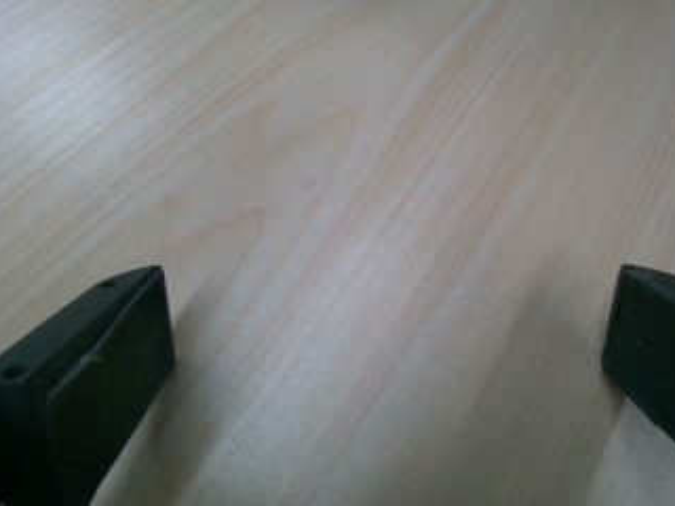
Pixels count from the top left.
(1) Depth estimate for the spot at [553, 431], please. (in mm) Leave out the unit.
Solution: 91
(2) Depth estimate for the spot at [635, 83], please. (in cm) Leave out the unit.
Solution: 13.7
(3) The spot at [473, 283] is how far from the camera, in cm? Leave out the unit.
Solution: 10.6
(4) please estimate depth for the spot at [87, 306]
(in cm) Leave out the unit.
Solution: 7.0
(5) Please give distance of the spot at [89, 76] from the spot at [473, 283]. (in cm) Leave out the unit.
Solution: 12.6
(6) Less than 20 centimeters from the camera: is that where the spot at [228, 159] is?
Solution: Yes.
